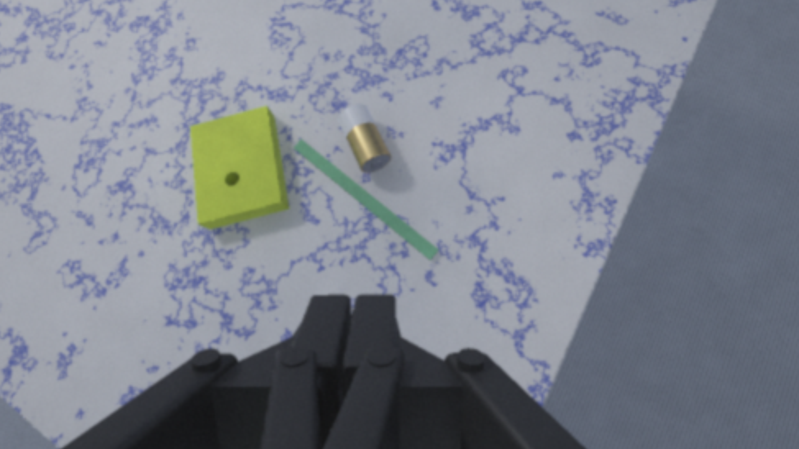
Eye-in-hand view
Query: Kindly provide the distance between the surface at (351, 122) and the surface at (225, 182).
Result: 14 centimetres.
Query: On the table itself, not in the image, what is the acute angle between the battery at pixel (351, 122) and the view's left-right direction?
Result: 66 deg.
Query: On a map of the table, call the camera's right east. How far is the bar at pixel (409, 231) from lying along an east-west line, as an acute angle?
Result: 41 deg.
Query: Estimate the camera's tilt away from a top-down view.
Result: 16 deg.
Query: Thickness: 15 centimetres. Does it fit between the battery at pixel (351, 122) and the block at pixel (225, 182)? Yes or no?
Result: No.
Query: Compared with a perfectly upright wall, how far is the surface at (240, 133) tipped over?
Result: 90 deg.
